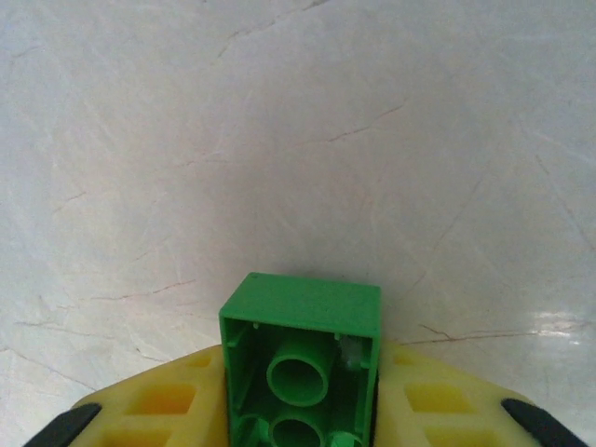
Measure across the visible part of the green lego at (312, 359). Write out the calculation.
True span ≈ 3.0 cm
Opposite edges: (224, 359), (377, 359)
Span in the image = 377 - 224 = 153 px
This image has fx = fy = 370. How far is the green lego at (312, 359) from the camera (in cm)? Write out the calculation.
Distance = focal length × true span / span in the image = 370 × 3.0 / 153 = 7.3 cm
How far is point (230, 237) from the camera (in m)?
0.098
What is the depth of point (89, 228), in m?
0.113
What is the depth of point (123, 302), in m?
0.118
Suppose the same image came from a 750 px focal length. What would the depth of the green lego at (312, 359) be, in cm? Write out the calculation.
Distance = focal length × true span / span in the image = 750 × 3.0 / 153 = 14.7 cm
